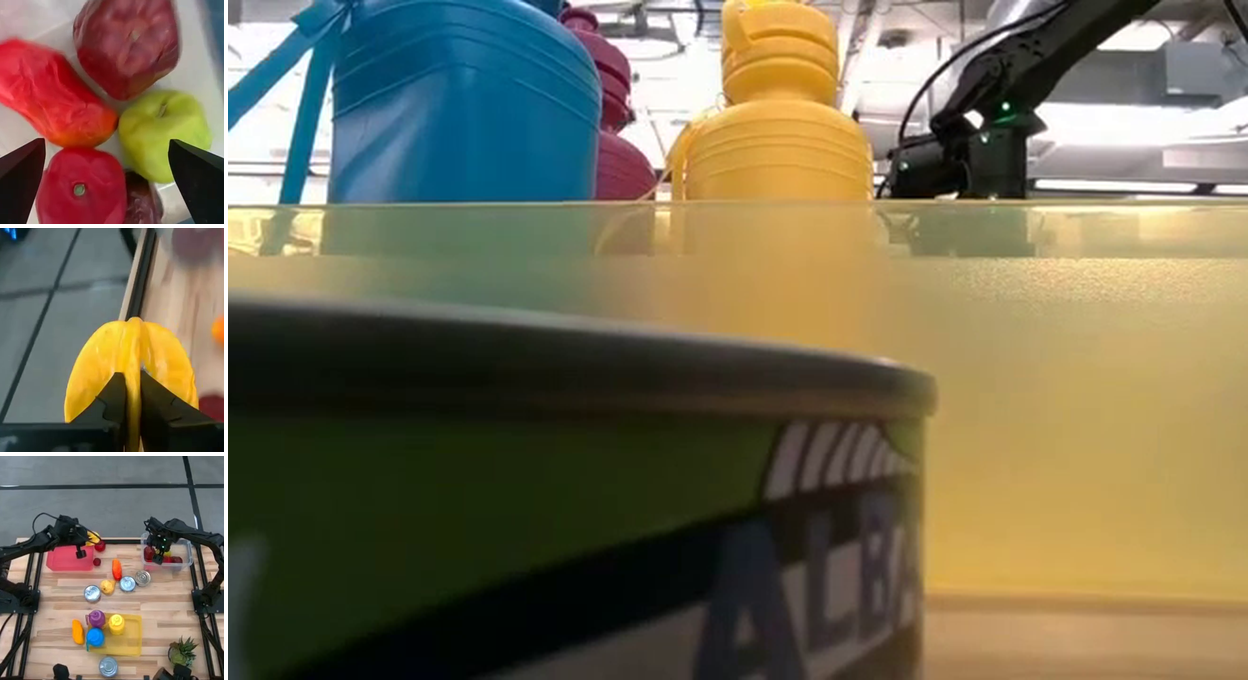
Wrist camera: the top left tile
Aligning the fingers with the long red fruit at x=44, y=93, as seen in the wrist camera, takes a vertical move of 0.02 m up.
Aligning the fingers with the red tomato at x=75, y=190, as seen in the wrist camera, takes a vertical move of 0.04 m down.
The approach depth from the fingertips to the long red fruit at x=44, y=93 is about 0.04 m.
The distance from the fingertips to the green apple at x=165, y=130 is 0.05 m.
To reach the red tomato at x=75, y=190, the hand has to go left.
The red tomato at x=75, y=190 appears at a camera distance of 0.13 m.
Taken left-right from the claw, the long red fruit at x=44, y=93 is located 0.04 m to the left.
